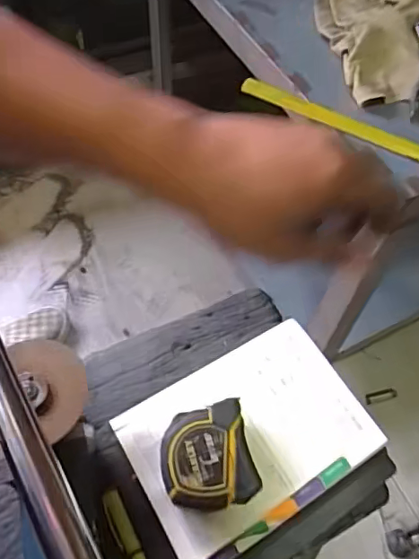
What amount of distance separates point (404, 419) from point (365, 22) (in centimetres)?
66.6

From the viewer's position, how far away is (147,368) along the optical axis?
0.526 m

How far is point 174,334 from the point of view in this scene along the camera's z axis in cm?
54.6

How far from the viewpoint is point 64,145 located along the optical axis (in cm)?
30.4

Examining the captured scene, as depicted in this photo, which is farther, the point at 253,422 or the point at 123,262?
the point at 123,262

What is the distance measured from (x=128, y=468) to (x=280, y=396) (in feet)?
0.505

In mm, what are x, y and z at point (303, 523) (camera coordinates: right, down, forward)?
(81, 208, 451)

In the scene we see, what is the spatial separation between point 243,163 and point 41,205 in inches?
36.83

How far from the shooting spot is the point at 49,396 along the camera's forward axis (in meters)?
0.417

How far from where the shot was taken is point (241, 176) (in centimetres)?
29.4

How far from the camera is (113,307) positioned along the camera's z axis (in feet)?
3.307

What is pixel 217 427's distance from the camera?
437 millimetres

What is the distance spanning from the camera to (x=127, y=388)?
516mm

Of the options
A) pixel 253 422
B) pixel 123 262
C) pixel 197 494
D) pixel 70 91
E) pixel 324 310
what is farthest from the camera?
pixel 123 262

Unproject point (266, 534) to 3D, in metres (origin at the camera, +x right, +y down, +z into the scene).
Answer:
(0.047, 0.212, 0.441)

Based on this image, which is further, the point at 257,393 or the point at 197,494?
the point at 257,393

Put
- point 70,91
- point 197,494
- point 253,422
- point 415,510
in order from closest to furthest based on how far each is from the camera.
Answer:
point 70,91, point 197,494, point 253,422, point 415,510

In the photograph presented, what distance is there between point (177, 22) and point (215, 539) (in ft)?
3.274

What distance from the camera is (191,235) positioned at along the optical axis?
3.457 feet

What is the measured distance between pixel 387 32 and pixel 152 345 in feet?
1.391

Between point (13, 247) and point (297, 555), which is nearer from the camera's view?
point (297, 555)

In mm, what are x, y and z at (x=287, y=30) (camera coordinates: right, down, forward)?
(96, -307, 608)
